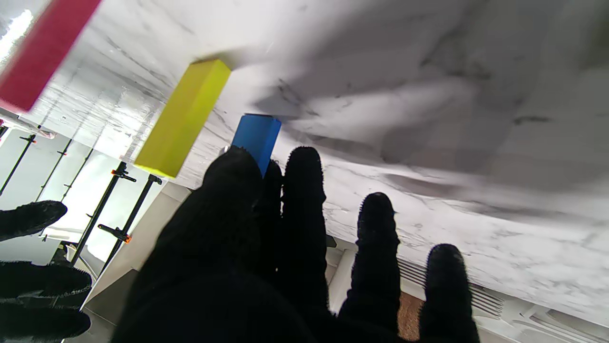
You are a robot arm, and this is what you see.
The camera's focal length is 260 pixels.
- Which of the blue domino seen at (259, 126) and the red domino seen at (55, 30) is at the greater distance from the camera?
- The blue domino.
- How far away does the yellow domino seen at (191, 103) sit from the point where this was shot? A rough figure will do.
- 3 inches.
